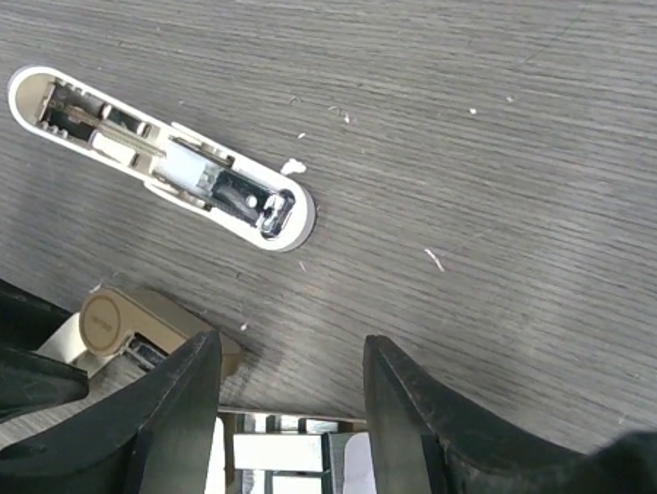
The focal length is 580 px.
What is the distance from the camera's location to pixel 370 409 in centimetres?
13.3

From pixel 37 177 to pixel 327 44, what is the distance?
0.516 feet

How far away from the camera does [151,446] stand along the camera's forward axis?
3.08 inches

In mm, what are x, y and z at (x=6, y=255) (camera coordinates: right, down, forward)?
(-160, 4, 276)

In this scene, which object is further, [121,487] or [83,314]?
[83,314]

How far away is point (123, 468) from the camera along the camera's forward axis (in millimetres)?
68

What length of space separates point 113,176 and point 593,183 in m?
0.193

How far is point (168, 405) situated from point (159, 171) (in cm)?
14.0

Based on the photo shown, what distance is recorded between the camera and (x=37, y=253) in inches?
10.53

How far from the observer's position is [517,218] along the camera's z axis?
0.185 metres

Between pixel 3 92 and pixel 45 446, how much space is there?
27.7 cm

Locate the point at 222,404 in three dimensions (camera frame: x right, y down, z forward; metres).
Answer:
(-0.041, 0.061, 0.218)

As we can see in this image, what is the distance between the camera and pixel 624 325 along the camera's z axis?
169mm

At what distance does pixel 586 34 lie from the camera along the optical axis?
185 mm

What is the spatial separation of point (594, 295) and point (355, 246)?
7.8 centimetres

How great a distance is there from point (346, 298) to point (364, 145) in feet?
0.181

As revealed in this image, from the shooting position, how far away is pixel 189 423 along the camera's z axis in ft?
0.344

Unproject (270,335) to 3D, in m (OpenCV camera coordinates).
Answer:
(-0.022, 0.033, 0.213)

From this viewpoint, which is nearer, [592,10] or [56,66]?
[592,10]

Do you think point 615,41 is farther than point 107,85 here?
No

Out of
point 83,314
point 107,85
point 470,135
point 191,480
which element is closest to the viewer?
point 191,480

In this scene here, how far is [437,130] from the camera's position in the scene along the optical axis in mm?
199

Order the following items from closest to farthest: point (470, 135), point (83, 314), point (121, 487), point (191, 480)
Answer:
point (121, 487)
point (191, 480)
point (470, 135)
point (83, 314)
